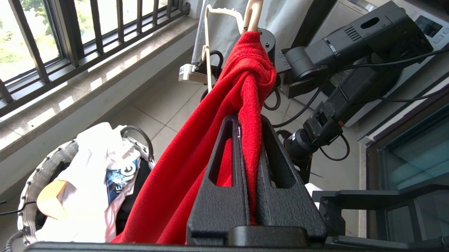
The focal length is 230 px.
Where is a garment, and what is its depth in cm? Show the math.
Pixel: (99, 174)
Edge pixels: (58, 175), (122, 201)
Size in the image = √((122 - 58)² + (201 - 175)²) = 69 px
Physical size ≈ 19.2 cm
Distance = focal length × physical size / size in the image = 230 × 19.2 / 69 = 64.0 cm
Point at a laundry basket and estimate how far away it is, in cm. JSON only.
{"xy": [63, 154], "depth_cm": 70.4}
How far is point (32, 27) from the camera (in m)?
0.764
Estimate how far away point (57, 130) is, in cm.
86.4
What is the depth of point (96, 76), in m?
0.980
